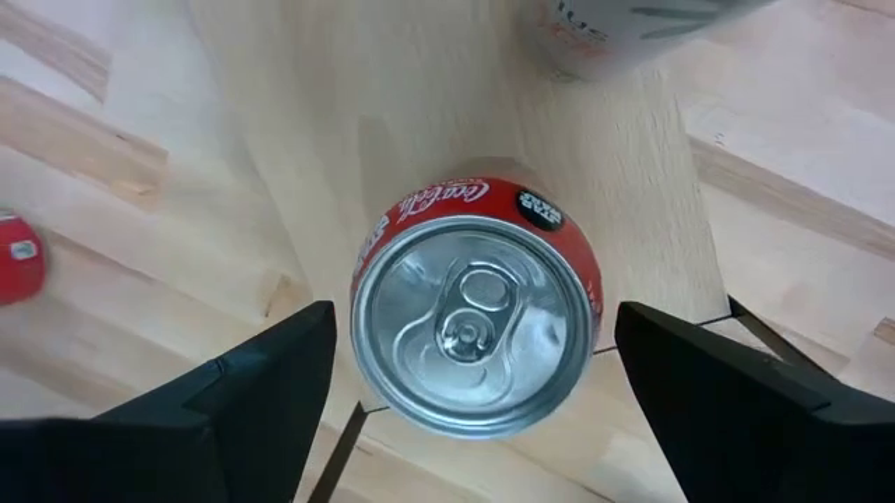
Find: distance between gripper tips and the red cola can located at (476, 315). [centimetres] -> 1.0cm
